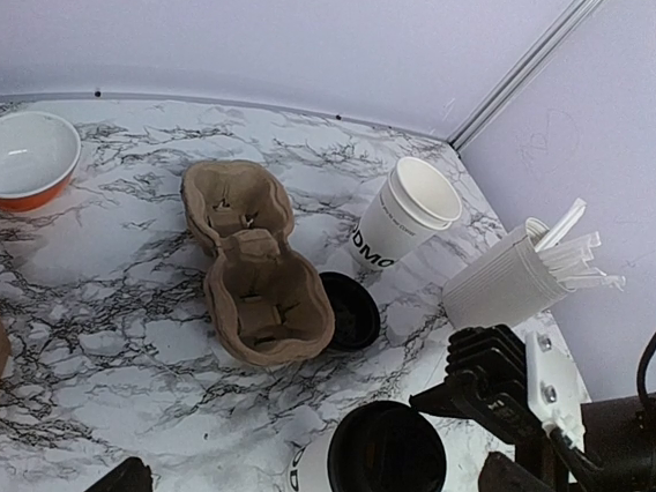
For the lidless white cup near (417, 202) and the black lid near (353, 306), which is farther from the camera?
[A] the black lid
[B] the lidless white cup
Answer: A
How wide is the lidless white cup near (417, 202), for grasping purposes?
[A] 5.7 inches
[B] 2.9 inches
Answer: B
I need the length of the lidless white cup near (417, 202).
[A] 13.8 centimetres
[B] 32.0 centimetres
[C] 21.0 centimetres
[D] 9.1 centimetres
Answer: A
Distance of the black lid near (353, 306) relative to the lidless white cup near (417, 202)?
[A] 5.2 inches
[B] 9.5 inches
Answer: A
